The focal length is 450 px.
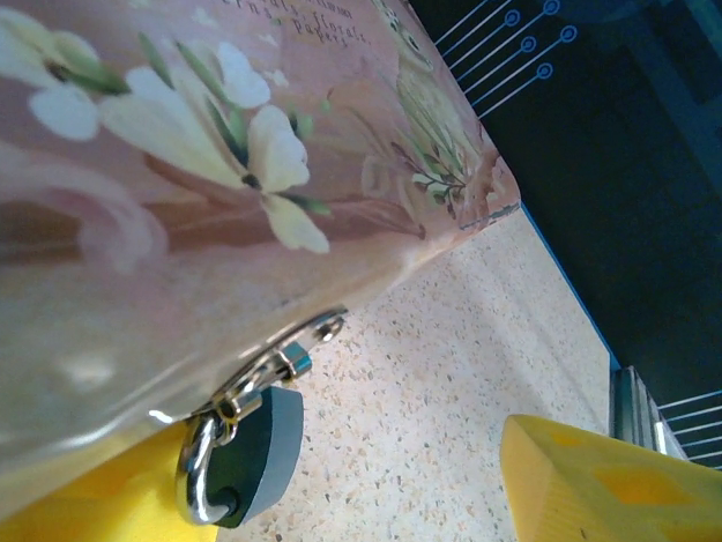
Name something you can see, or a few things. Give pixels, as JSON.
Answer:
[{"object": "pink box", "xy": [164, 169]}, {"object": "padlock", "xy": [261, 447]}]

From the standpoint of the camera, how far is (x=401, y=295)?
23.3 cm

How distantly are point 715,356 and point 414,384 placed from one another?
0.50 meters

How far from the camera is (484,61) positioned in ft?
1.83

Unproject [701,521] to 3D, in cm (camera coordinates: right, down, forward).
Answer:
(4.3, 3.1, 5.6)

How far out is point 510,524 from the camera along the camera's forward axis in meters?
0.21

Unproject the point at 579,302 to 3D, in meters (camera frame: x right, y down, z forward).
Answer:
(0.272, 0.039, 0.558)

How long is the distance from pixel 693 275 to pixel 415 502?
49.8cm

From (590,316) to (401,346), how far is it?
45.3cm

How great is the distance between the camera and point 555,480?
0.07 m

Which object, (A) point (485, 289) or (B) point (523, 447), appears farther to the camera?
(A) point (485, 289)

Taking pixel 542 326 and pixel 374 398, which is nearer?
pixel 374 398

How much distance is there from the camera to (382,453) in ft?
0.56

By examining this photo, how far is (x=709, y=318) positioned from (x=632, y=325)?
0.08 meters

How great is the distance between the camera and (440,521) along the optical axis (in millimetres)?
176

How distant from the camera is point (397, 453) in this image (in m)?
0.18

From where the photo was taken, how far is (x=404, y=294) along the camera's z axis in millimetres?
236

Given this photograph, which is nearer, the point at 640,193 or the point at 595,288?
the point at 640,193
